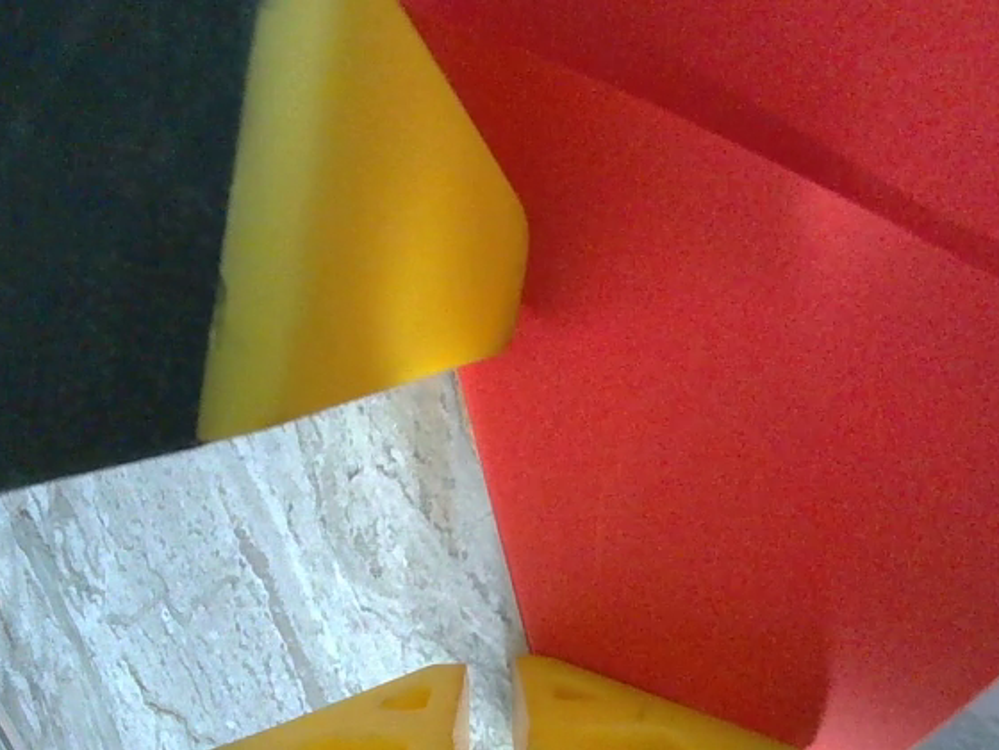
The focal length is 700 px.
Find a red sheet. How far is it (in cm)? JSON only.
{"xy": [762, 418], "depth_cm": 6.9}
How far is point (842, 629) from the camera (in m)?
0.07
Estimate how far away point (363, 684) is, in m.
0.11
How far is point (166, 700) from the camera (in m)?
0.15
